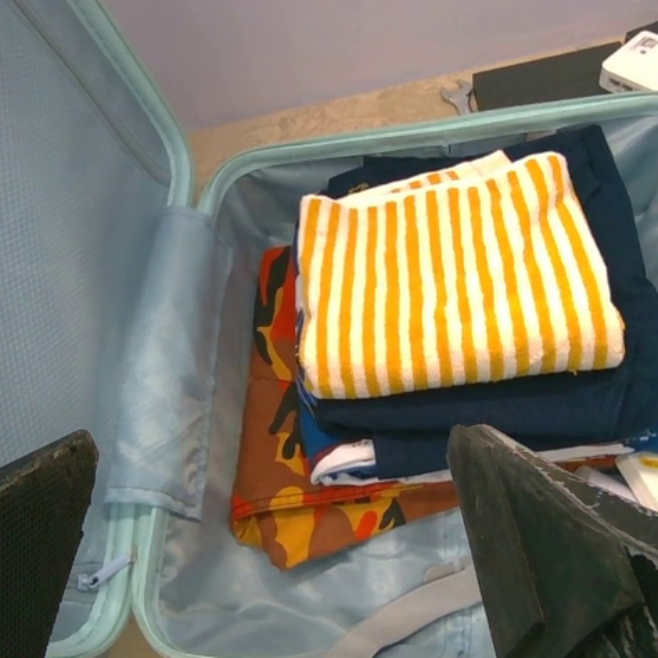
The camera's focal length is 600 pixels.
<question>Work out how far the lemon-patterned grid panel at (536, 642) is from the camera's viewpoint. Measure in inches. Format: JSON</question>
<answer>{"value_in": null}</answer>
<question>Locate an orange camouflage garment with one point. Format: JSON</question>
<answer>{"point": [273, 417]}</answer>
<question>Check whether the camera can see a yellow-and-white striped towel. Format: JSON</question>
<answer>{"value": true}</answer>
